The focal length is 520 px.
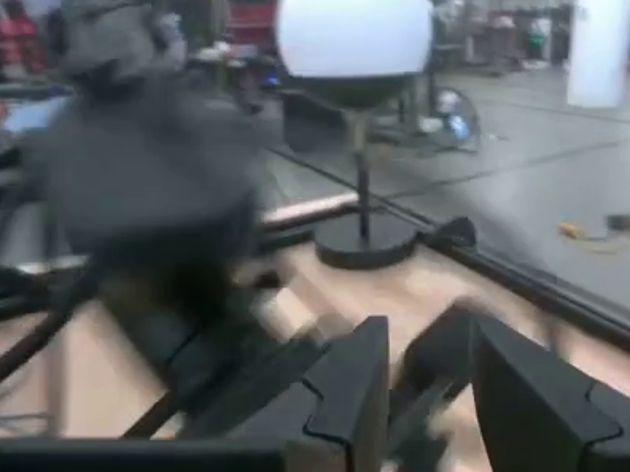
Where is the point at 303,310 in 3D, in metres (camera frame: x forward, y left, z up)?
(0.628, 0.013, -0.090)

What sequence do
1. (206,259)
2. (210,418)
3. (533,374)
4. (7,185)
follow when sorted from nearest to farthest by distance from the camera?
(533,374), (206,259), (210,418), (7,185)

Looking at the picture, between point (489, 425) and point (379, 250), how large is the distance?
628 millimetres

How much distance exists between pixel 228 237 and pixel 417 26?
56.4 centimetres

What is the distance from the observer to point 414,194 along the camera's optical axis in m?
3.650

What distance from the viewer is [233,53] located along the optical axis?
4.673 meters

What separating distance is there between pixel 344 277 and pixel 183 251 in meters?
0.549

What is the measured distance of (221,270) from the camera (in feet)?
0.563

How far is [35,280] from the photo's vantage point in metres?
0.678

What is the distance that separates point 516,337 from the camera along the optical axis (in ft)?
0.290

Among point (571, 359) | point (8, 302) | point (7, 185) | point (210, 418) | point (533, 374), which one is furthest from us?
point (7, 185)

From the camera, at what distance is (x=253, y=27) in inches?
176.60

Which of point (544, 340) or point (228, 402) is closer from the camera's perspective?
point (228, 402)

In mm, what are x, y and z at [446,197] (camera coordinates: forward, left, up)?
(3519, -914, 265)

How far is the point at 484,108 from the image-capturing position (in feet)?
16.181

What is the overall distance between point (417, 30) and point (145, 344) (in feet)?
1.880

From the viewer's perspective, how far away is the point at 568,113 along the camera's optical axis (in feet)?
16.222

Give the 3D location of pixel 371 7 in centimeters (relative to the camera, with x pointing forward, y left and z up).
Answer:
(61.6, -6.8, 27.2)

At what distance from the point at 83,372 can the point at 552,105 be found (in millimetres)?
5323

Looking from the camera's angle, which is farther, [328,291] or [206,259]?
[328,291]

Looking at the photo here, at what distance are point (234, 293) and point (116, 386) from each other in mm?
393

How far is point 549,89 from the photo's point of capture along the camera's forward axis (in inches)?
193.86

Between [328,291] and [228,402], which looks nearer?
[228,402]
